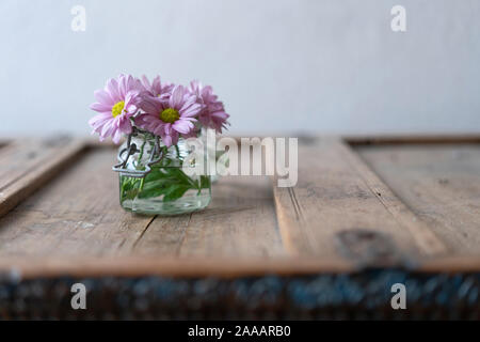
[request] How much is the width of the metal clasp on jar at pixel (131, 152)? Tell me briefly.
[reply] Looks like 2.8 cm.
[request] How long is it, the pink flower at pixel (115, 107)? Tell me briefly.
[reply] About 4.8 cm.
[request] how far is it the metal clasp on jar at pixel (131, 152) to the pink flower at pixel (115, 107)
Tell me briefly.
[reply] Just about 3.4 cm.
